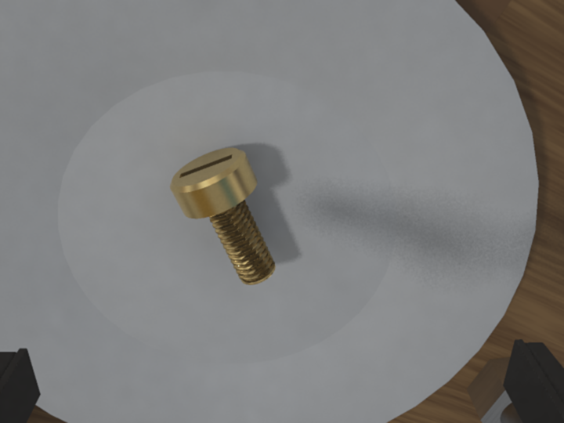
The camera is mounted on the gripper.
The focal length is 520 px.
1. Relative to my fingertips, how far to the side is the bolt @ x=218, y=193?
1.8 cm left, roughly.
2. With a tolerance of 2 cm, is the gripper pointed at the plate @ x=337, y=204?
no
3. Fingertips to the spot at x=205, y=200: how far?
Distance is 8.3 cm.
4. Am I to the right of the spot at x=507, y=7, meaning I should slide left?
no
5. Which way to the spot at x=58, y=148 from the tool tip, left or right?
My answer: left.
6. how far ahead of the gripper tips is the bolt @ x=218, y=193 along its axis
Roughly 8.1 cm.
